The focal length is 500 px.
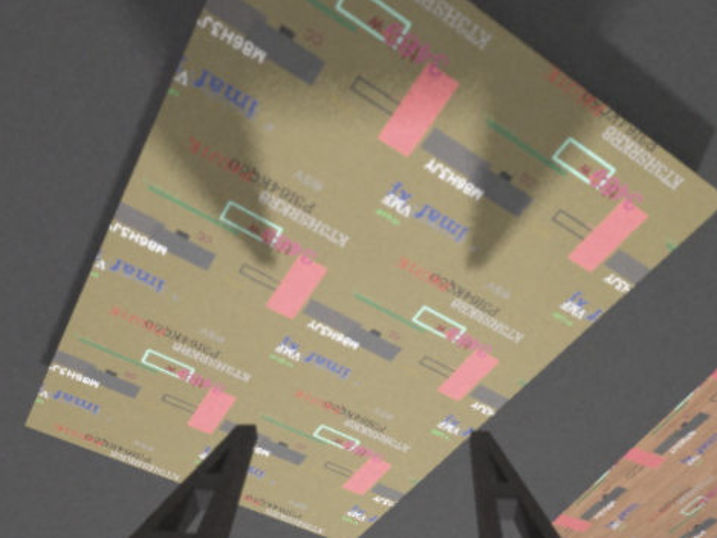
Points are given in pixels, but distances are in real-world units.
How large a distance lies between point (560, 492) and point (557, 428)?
0.045 metres

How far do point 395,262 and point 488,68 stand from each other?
0.061 meters

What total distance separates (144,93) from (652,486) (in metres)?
1.845

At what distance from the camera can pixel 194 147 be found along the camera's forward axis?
135mm

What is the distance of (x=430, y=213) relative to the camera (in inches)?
5.52

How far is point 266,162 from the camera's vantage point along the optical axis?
136 mm

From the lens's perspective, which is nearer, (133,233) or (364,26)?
(364,26)

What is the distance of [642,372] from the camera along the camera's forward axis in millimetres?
192

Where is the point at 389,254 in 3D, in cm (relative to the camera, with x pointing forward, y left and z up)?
(14.9, -0.9, 0.5)

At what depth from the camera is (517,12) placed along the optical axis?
126 mm

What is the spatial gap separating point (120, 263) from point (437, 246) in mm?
96

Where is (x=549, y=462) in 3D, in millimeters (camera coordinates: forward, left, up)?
(226, -86, -86)

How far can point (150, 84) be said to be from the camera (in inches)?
5.75

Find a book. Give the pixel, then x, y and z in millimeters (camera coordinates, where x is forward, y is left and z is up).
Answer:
(350,228), at (145, 2, 12)

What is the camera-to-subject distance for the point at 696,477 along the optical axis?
150.2 centimetres

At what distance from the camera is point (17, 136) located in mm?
159
